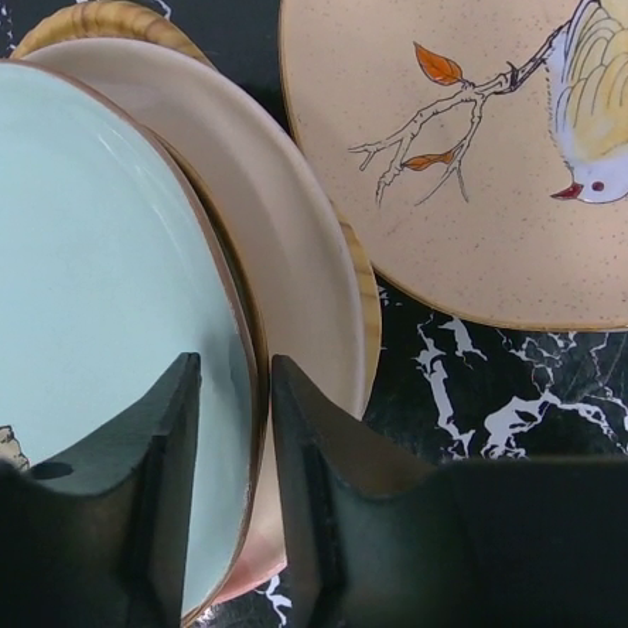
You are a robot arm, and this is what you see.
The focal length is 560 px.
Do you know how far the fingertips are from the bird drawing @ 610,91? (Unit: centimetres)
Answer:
Approximately 15.8 cm.
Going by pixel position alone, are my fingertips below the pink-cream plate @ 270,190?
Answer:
Yep.
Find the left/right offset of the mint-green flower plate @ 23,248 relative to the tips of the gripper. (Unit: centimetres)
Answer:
For the mint-green flower plate @ 23,248: 6.9 cm left.
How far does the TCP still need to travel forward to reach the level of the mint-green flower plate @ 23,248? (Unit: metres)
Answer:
Roughly 0.047 m.
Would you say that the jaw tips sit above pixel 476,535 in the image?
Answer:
Yep.
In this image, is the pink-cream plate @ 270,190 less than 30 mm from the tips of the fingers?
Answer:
nope
